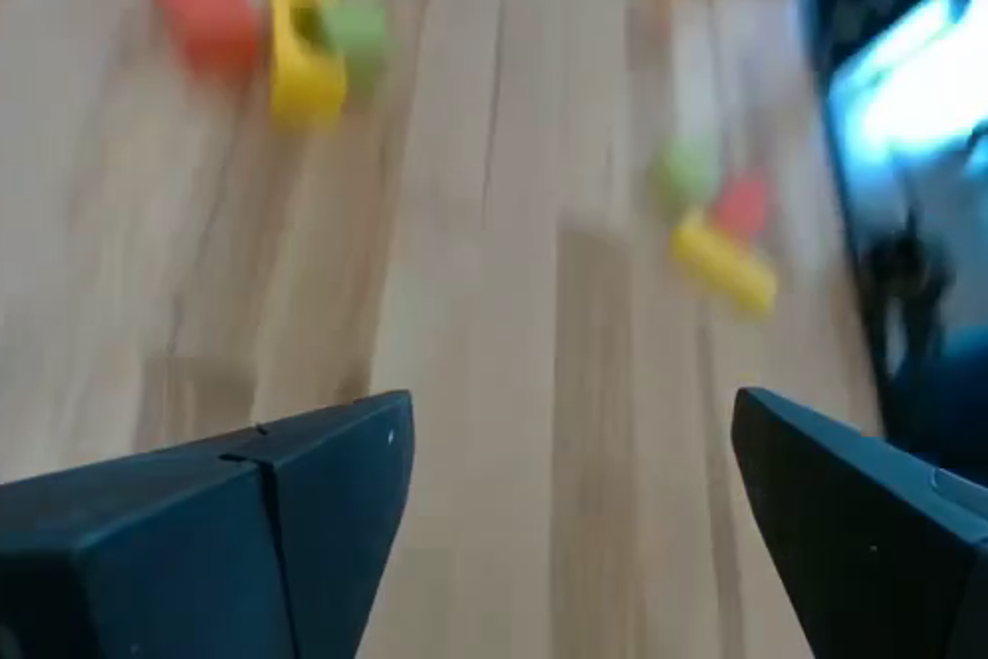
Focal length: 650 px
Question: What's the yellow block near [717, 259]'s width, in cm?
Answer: Just about 2.8 centimeters.

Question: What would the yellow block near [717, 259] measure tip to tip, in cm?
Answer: Maybe 7.3 centimeters.

